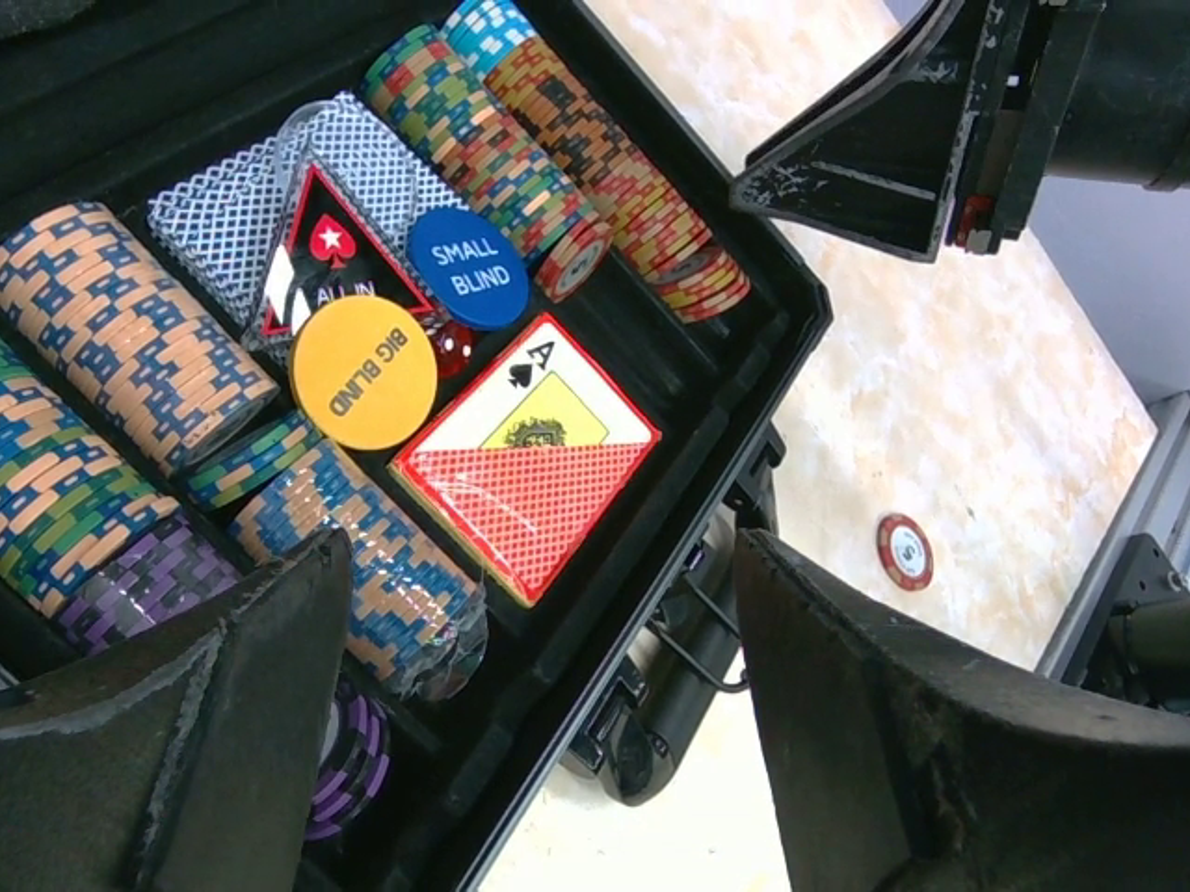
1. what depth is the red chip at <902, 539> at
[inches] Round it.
16 in.
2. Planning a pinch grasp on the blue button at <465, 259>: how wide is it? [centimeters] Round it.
5 cm.
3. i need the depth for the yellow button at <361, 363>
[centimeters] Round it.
24 cm.
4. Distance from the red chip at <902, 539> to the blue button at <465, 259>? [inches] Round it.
11 in.
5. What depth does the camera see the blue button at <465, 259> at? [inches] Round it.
11 in.
